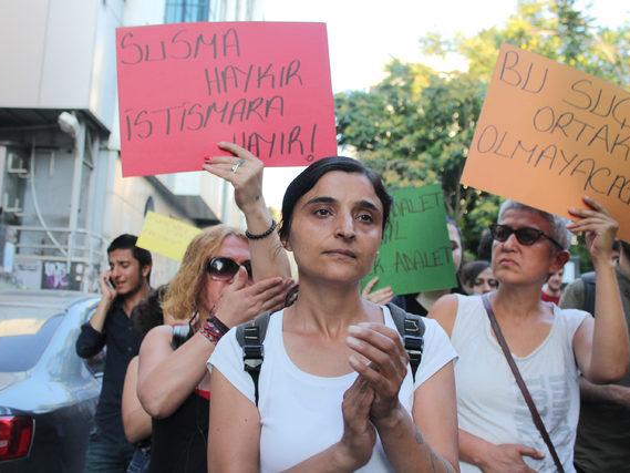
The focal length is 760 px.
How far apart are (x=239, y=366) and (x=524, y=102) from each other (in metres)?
1.76

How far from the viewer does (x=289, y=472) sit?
1800 millimetres

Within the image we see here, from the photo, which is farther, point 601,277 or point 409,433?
point 601,277

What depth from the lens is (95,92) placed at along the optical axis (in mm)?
17088

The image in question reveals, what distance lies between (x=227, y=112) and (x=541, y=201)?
1247 millimetres

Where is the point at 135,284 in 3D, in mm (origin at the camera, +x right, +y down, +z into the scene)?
(-1160, 308, 4920)

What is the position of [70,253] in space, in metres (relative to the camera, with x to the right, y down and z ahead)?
(-5.45, 0.37, 16.93)

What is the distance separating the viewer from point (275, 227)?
8.43 ft

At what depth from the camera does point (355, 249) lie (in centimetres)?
204

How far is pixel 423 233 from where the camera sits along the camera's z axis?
3.98 metres

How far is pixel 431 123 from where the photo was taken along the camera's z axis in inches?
880

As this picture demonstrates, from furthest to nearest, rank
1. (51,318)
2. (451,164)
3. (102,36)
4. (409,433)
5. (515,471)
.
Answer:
(451,164) → (102,36) → (51,318) → (515,471) → (409,433)

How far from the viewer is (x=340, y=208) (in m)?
2.09

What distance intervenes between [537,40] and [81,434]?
2019 centimetres

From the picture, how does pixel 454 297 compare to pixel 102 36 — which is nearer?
pixel 454 297

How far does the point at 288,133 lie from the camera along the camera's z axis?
2.78m

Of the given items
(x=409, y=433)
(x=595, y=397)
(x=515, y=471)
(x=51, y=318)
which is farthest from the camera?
(x=51, y=318)

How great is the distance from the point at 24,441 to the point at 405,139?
18974 millimetres

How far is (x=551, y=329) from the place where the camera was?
9.32ft

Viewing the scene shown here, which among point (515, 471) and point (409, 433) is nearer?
point (409, 433)

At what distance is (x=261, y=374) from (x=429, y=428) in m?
0.44

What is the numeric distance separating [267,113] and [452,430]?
139 centimetres

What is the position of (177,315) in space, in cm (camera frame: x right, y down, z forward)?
(-55, 32, 306)
